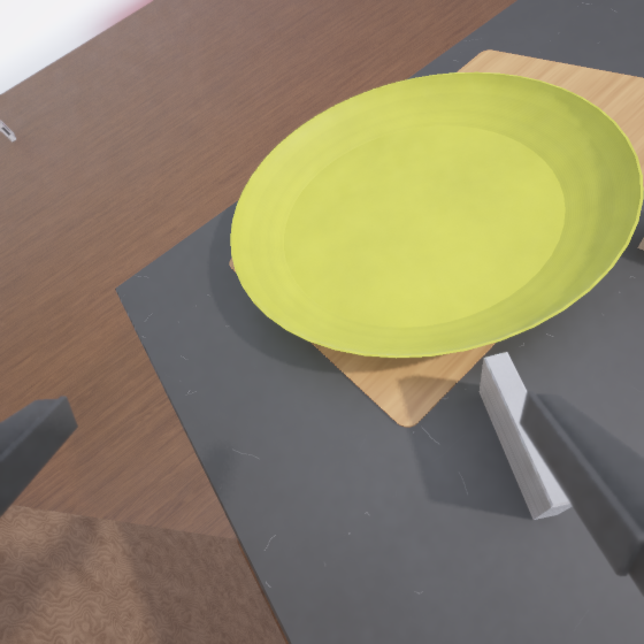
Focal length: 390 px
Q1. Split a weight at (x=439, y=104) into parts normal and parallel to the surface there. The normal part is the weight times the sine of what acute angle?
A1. About 56°.

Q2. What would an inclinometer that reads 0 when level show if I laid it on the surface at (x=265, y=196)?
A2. About 37°.

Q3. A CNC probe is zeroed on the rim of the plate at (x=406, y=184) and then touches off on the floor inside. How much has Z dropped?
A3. About 1.0 inches.

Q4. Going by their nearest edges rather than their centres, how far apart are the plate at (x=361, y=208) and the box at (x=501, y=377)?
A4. About 0.5 inches.

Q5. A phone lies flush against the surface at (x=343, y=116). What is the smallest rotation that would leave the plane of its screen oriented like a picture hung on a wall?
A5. About 48°.

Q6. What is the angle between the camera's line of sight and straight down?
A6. About 36°.

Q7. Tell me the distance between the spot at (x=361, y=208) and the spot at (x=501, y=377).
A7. About 7.5 inches.

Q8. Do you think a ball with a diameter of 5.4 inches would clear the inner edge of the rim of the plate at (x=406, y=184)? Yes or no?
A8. Yes.

